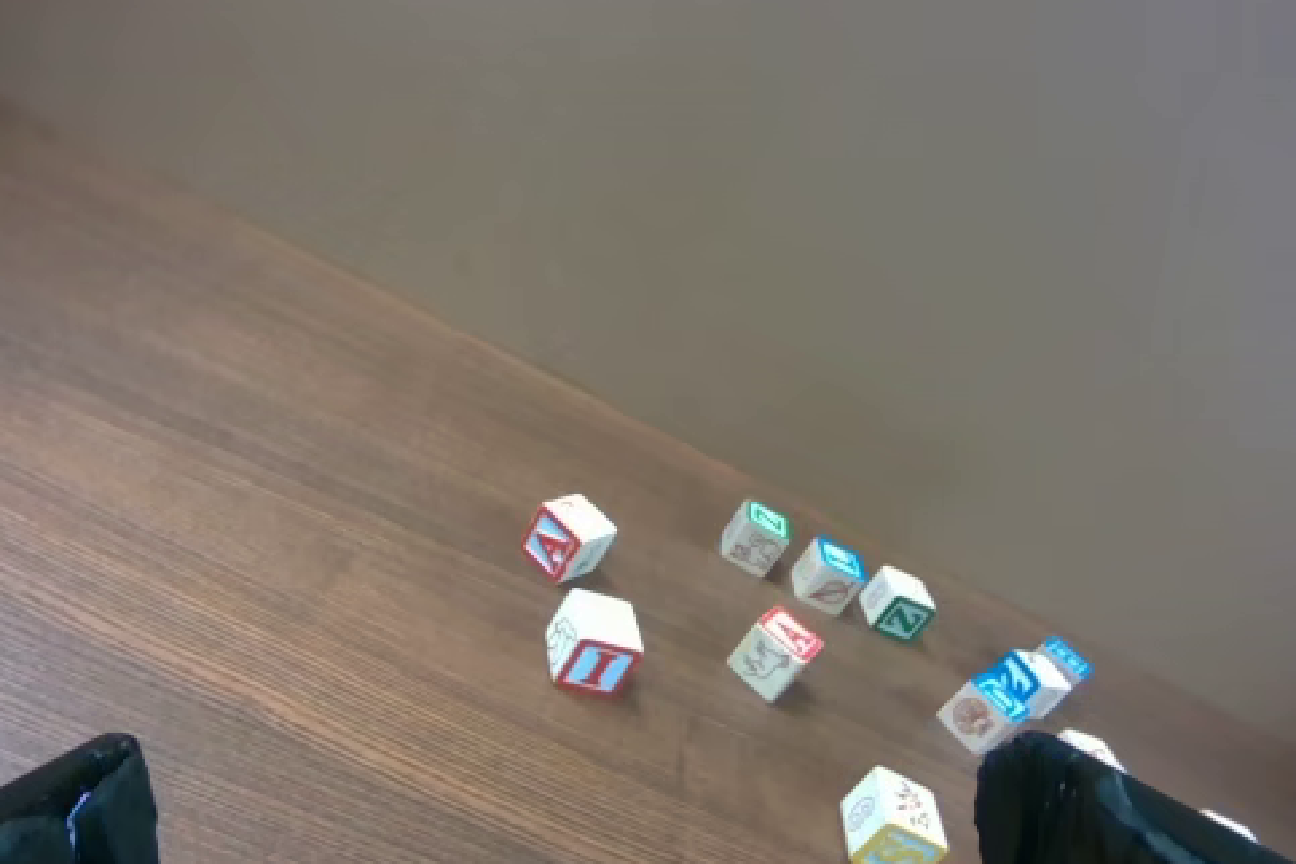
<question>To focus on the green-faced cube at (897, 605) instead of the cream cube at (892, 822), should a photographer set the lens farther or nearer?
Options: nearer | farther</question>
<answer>farther</answer>
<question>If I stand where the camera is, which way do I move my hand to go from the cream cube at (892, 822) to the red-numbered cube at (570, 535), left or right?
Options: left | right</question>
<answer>left</answer>
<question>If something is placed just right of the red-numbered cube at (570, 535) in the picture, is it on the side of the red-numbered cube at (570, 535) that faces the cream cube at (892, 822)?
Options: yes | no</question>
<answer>yes</answer>
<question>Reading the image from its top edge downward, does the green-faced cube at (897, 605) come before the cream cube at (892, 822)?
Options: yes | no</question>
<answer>yes</answer>
